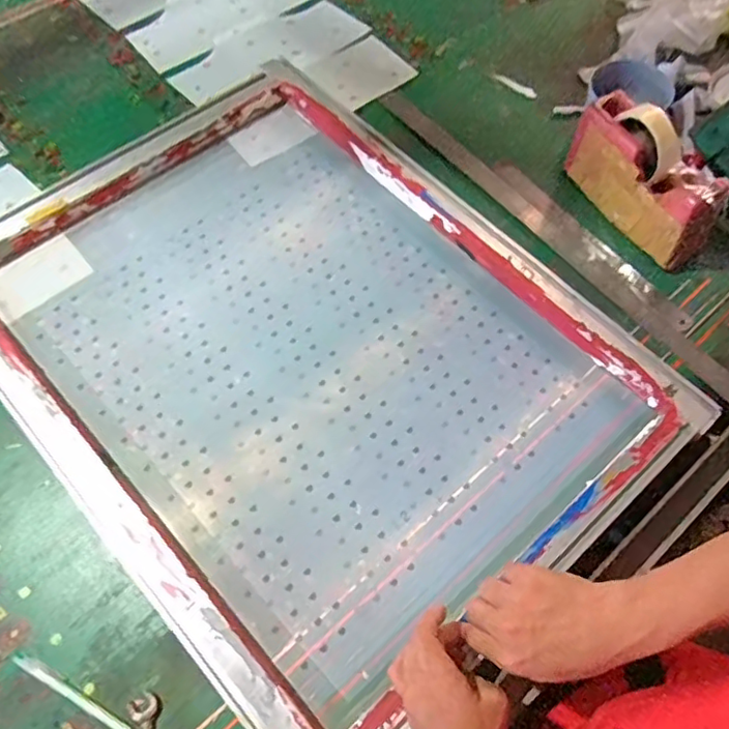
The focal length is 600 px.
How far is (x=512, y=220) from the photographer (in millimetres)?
743

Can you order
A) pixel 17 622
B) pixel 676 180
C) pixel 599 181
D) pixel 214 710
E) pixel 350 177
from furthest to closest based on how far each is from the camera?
1. pixel 350 177
2. pixel 599 181
3. pixel 676 180
4. pixel 17 622
5. pixel 214 710

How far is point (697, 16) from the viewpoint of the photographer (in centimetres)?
81.1

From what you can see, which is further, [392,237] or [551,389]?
[392,237]

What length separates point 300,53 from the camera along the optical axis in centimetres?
93.5

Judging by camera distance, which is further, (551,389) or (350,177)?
(350,177)

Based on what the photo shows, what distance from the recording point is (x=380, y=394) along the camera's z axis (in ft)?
2.166

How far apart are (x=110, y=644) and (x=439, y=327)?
0.453 m

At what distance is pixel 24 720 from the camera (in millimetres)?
531

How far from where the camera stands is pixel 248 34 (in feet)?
3.144

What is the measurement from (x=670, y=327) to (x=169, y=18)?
83.9cm

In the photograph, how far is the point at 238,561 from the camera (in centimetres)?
58.5

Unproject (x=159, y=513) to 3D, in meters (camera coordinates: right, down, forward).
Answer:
(-0.197, 0.149, 0.618)

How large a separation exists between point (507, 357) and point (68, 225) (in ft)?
1.791

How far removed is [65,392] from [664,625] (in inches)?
24.60

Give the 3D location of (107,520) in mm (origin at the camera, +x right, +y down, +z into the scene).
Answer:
(-237, 149, 594)

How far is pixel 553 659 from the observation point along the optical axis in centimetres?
41.4

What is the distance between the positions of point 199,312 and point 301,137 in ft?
0.943

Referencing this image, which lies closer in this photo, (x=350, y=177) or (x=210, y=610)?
(x=210, y=610)

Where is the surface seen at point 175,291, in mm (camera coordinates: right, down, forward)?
(-212, -80, 749)

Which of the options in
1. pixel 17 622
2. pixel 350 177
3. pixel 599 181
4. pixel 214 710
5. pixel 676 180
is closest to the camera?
pixel 214 710

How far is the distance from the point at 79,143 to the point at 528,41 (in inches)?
24.93

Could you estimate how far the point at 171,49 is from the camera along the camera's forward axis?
95.6cm
